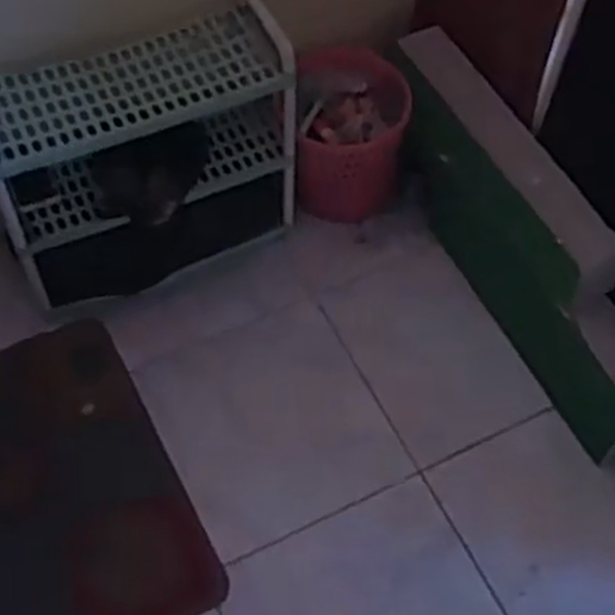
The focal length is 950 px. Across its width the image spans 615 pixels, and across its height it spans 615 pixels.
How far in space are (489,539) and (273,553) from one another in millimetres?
363

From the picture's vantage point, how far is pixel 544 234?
162.3 centimetres

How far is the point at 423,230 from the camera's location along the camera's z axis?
1950 mm

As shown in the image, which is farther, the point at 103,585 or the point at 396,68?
the point at 396,68

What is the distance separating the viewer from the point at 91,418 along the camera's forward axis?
1701 mm

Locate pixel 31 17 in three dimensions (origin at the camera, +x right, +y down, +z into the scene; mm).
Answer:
(-456, -480, 1604)

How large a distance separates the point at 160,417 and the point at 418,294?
0.564 m

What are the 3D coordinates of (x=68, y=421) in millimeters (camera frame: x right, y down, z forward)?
(-420, 201, 1699)

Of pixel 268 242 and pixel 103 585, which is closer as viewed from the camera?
pixel 103 585

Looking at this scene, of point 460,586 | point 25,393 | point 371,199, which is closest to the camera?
point 460,586

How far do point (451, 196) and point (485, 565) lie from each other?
0.710m

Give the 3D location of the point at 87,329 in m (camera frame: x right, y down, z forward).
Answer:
(-0.402, 0.041, 1.768)

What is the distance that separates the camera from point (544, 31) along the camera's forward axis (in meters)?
1.604

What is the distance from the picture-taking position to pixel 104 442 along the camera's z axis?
1682 millimetres

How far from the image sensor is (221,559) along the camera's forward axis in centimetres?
158.3

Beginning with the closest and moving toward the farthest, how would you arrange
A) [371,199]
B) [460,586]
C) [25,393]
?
[460,586] < [25,393] < [371,199]

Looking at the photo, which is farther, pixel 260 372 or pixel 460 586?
pixel 260 372

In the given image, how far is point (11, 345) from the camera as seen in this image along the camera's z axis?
69.77 inches

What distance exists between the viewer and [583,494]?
65.55 inches

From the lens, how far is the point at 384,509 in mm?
1602

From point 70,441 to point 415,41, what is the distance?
0.987 metres

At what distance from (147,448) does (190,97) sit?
61.6cm

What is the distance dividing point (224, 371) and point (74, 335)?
0.280 m
